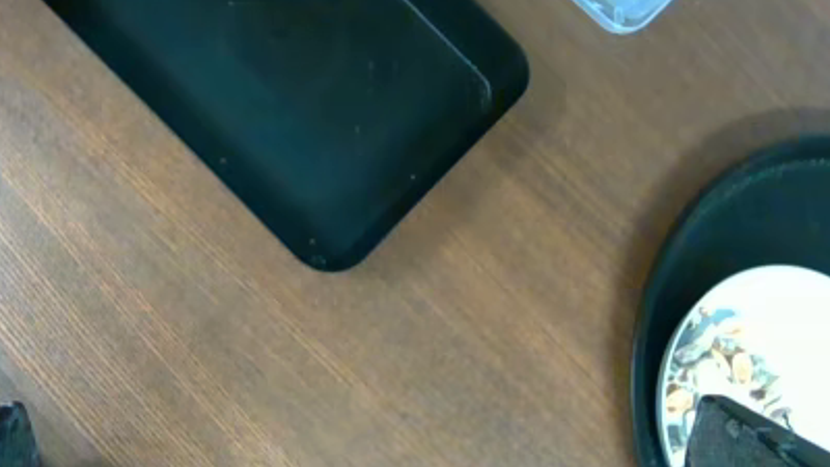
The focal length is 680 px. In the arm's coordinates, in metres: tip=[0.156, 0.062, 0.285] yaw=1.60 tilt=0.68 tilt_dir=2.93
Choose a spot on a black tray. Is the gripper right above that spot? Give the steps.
Black tray: at (264, 7)
Going straight down, the gripper lands at: (266, 362)
Offset right in the image ≈ -0.010 m
Offset up in the image ≈ 0.216 m
Image right, in the arm's axes = (cos(yaw), sin(yaw)) = (cos(1.60), sin(1.60)) = (-0.029, 1.000)
Image up, in the arm's axes = (-sin(yaw), cos(yaw)) = (-1.000, -0.029)
Move = offset right · image right + offset up · image up = -0.010 · (-0.029, 1.000) + 0.216 · (-1.000, -0.029) = (-0.216, -0.016) m
Target = tip + move = (0.156, 0.062) + (-0.216, -0.016) = (-0.060, 0.046) m
Length of the move = √((-0.216)² + (-0.016)²) = 0.217 m
Lined up (within 0.02 m)? 0.217 ≥ 0.02, so no
